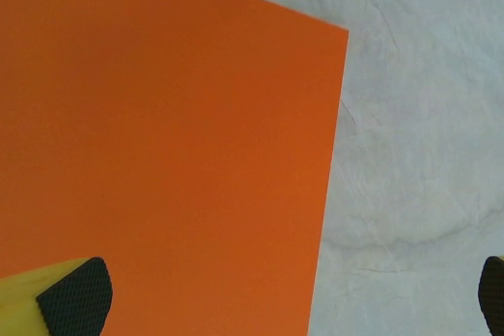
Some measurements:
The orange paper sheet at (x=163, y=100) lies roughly 10.3 cm from the fingertips.
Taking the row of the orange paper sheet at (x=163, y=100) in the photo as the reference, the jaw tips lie below it.
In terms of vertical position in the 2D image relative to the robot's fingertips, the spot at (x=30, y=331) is further down.
